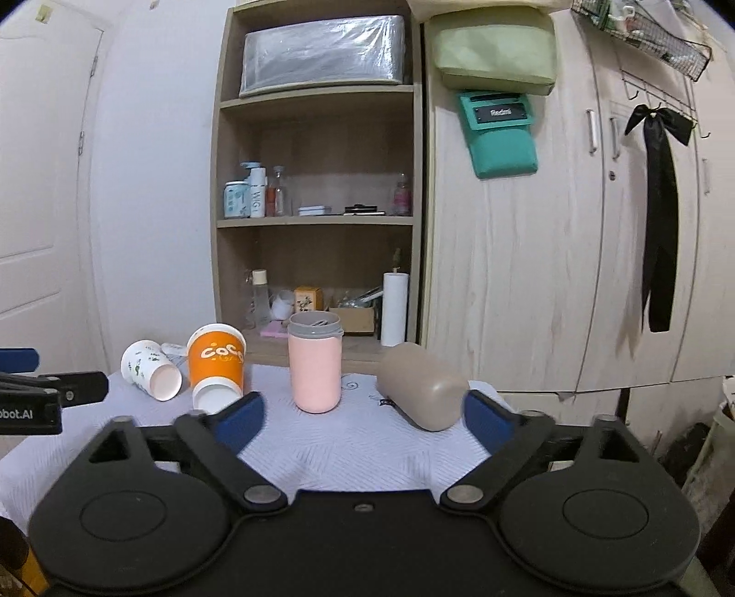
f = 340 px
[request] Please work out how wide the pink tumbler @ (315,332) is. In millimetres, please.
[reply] 60 millimetres.
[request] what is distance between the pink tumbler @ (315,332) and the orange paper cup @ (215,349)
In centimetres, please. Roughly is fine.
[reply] 14 centimetres.
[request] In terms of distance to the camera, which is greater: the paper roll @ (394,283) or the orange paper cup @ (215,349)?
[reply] The paper roll.
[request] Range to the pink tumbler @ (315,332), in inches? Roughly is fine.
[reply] 15 inches.
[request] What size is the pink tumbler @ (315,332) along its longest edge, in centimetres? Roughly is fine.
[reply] 12 centimetres.
